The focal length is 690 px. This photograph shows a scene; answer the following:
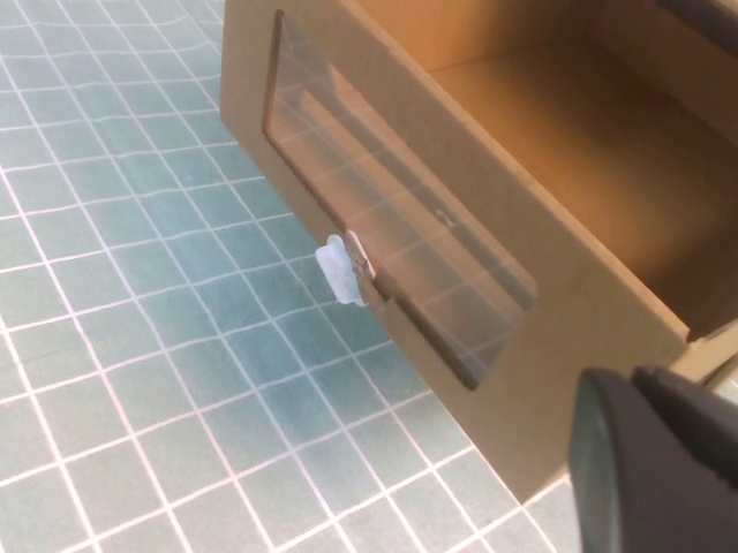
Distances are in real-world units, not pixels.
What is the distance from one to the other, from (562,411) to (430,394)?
0.227m

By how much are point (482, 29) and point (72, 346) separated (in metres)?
0.348

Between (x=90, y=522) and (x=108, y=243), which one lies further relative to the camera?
(x=108, y=243)

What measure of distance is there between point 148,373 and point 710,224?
373mm

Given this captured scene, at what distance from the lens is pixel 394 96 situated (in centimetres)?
27.6

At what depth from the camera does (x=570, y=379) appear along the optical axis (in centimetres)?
24.7

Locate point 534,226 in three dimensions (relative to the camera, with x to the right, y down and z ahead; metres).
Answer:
(0.059, -0.020, 0.237)

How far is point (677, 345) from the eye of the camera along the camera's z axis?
0.680 feet

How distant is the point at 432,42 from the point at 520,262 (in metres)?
0.277

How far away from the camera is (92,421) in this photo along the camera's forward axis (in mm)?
395

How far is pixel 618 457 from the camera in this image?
0.275 ft

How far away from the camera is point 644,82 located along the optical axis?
56.1cm

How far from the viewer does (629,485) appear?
0.076 m

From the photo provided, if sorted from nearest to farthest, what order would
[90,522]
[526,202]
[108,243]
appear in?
1. [526,202]
2. [90,522]
3. [108,243]

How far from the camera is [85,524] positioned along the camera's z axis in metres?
0.355

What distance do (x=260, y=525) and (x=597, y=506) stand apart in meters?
0.308

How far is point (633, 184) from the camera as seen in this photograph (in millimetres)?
470

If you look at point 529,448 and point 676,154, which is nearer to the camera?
point 529,448

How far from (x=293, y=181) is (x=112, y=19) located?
0.439 meters

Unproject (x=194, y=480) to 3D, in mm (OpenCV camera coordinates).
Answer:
(-91, 109, 388)

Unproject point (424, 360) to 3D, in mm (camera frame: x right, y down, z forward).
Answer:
(30, 35, 319)

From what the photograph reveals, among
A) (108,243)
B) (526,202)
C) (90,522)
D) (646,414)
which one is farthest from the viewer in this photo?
(108,243)
